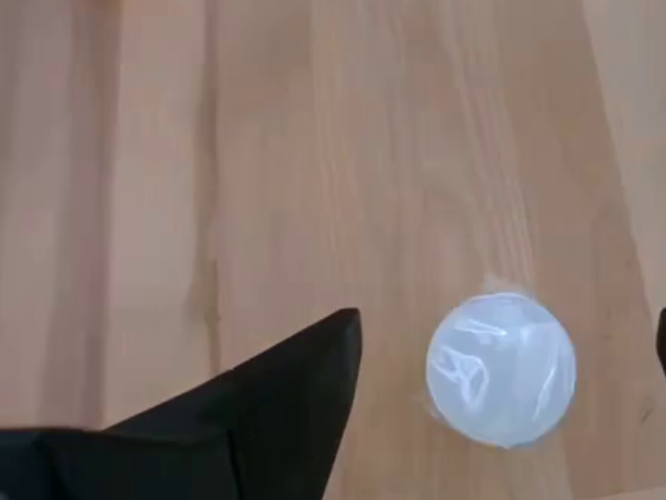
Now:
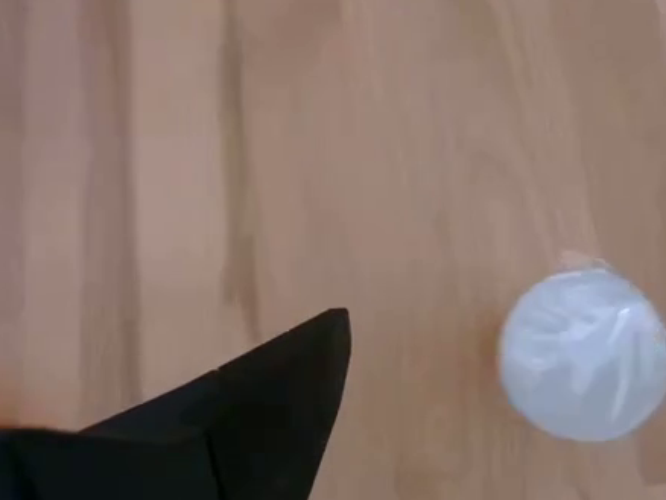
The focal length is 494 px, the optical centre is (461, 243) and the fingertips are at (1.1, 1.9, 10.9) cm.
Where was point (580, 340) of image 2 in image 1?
[499, 354]
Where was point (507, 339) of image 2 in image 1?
[432, 353]
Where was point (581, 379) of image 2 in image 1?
[502, 387]
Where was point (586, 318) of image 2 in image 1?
[503, 334]
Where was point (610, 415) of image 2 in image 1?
[531, 418]
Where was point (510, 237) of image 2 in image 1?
[454, 266]
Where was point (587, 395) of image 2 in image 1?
[509, 403]
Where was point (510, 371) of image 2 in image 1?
[435, 381]
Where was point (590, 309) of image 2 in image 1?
[508, 326]
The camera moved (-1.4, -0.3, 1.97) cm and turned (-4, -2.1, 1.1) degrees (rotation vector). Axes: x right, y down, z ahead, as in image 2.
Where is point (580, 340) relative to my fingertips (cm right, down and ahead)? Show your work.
In image 1: (499, 354)
Lens distortion: small
With the camera's turn undone = (499, 354) rotated by (4, 2.1, -1.1) degrees = (518, 318)
Shift in x = 518 − 580 = -62 px
Pixels from centre = 518 − 461 = 57 px
Depth = (focal length × move right − pixels from centre × move ahead) ÷ shift = (494 × (-1.4) − 57 × 1.97) ÷ (-62) = (-691.6 − 112.29) ÷ (-62) = -803.89 ÷ (-62) = 13.0 cm
Right of the camera = (x − centre x) × depth ÷ focal length = (580 − 461) × 13.0 ÷ 494 = 3.1 cm
Down from the camera = (y − centre y) × depth ÷ focal length = (340 − 243) × 13.0 ÷ 494 = 2.6 cm
Offset = (right, down, depth) − fingertips = (3.1, 2.6, 13.0) − (1.1, 1.9, 10.9) = (2.0, 0.7, 2.1) cm
Between the fingers? no
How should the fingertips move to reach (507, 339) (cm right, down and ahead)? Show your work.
In image 1: (432, 353)
Lens distortion: small
With the camera's turn undone = (432, 353) rotated by (4, 2.1, -1.1) degrees = (452, 318)
Shift in x = 452 − 507 = -55 px
Pixels from centre = 452 − 461 = -9 px
Depth = (focal length × move right − pixels from centre × move ahead) ÷ shift = (494 × (-1.4) − (-9) × 1.97) ÷ (-55) = (-691.6 − (-17.73)) ÷ (-55) = -673.87 ÷ (-55) = 12.3 cm
Right of the camera = (x − centre x) × depth ÷ focal length = (507 − 461) × 12.3 ÷ 494 = 1.1 cm
Down from the camera = (y − centre y) × depth ÷ focal length = (339 − 243) × 12.3 ÷ 494 = 2.4 cm
Offset = (right, down, depth) − fingertips = (1.1, 2.4, 12.3) − (1.1, 1.9, 10.9) = (0.0, 0.5, 1.4) cm
Between the fingers? maybe
